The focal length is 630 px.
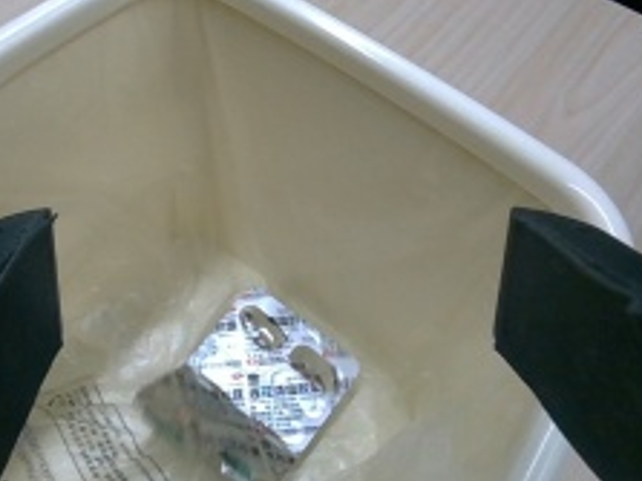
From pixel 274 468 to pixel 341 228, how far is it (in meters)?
0.10

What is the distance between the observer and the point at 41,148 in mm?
176

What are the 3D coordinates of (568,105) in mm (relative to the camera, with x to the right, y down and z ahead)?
(147, -82, 396)

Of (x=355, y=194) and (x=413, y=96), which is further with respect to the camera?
(x=355, y=194)

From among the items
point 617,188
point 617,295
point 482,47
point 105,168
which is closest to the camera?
point 617,295

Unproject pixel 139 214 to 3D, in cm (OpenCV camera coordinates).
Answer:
(-7.1, -1.0, 23.9)

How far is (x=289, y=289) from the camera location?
27.2 cm

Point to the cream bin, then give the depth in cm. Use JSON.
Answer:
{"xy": [367, 47], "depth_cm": 16.7}

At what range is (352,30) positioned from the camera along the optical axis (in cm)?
16.9

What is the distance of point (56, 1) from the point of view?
155 millimetres

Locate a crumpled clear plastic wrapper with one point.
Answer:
[113, 465]

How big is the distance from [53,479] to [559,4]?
424 millimetres

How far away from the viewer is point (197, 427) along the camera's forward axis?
244mm

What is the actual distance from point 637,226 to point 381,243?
203 millimetres

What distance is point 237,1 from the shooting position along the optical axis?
0.18 metres

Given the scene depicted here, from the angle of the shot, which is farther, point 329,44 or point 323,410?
point 323,410

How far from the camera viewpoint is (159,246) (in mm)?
261

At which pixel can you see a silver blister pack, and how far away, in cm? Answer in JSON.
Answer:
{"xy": [272, 378], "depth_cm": 25.5}

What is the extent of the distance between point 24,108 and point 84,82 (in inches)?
0.86

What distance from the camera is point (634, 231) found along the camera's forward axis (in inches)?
13.96
